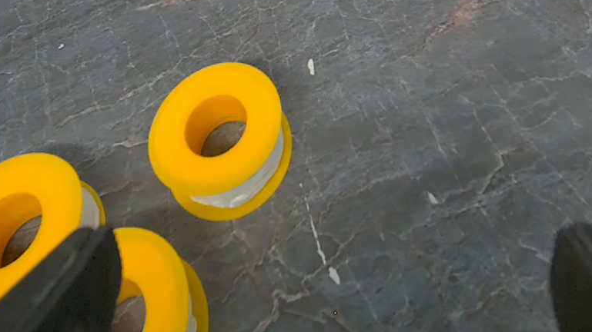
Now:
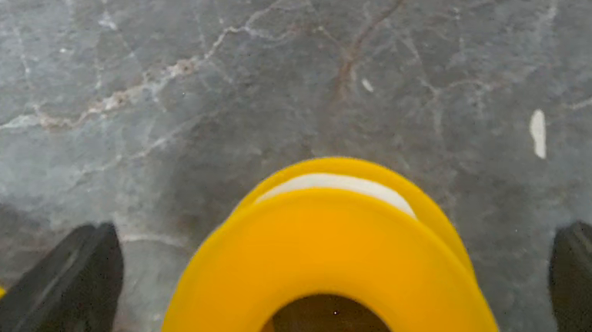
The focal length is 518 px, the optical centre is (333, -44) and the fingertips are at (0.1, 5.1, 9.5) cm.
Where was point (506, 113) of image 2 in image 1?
[298, 62]
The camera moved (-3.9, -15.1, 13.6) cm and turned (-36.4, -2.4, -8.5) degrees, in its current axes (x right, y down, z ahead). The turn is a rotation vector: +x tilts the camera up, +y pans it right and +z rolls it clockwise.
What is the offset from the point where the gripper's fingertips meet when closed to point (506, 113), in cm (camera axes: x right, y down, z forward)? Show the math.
In image 1: (298, 62)
Lens distortion: small
Without the rotation = (298, 62) rotated by (36.4, 2.4, 8.5) degrees = (329, -288)
Shift in y = -288 - 113 = -401 px
Pixels from centre = -288 - (-44) = -244 px
Depth = (focal length × move down - pixels from centre × move ahead) / shift = (518 × (-15.1) - (-244) × 13.6) / (-401) = (-7821.8 - (-3318.4)) / (-401) = -4503.4 / (-401) = 11.2 cm
Right of the camera ≈ 3.8 cm
Down from the camera ≈ 3.2 cm
From the fingertips = (right, down, depth) - fingertips = (3.8, 3.2, 11.2) - (0.1, 5.1, 9.5) = (3.7, -1.9, 1.7) cm
Would closing now pinch that exact spot? no
